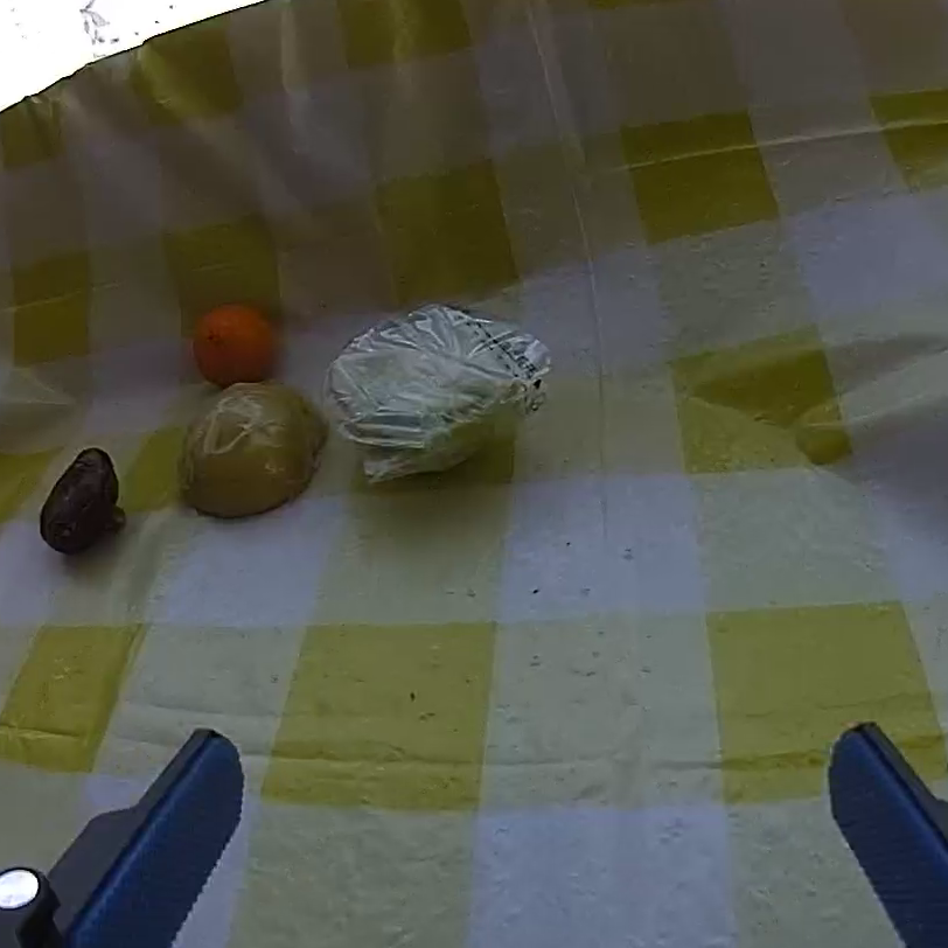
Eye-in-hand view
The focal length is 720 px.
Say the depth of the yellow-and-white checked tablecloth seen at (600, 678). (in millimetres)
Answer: Roughly 179 millimetres from the viewpoint.
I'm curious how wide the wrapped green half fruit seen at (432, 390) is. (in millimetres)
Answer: About 67 millimetres, judging by the image.
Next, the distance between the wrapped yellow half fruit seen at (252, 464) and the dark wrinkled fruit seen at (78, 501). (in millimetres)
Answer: About 73 millimetres, straight-line.
